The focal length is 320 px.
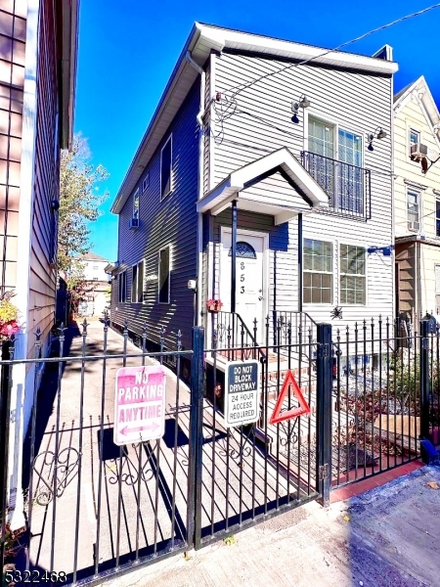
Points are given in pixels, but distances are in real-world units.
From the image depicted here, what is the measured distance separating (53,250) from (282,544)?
7.56 meters

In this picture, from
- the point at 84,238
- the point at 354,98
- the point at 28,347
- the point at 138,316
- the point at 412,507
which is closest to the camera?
the point at 412,507

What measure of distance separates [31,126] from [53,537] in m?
3.22

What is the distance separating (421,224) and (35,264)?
11824mm

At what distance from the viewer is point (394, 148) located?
9.88 m

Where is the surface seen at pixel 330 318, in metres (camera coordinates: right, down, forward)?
(2.67, 0.61, 7.74)

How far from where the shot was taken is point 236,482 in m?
3.14

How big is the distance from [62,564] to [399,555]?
7.53 ft

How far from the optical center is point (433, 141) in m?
11.7

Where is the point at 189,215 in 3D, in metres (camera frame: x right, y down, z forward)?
(-0.67, -1.70, 6.96)

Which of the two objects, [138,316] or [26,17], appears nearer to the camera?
[26,17]

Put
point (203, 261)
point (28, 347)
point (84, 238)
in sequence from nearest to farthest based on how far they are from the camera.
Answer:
point (28, 347), point (203, 261), point (84, 238)

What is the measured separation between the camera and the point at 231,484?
3.11 meters

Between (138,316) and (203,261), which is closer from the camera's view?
(203,261)

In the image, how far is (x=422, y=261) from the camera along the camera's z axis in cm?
934

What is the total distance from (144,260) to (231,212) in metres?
5.51

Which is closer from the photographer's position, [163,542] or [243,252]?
[163,542]

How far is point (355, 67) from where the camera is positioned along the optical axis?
8375 millimetres

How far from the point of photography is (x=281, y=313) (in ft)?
22.6

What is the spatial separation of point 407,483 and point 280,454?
4.15ft

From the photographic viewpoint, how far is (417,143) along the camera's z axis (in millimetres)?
10852

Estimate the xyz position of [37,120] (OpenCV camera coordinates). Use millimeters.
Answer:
(-1872, -1772, 3270)

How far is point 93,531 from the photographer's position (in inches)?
96.9
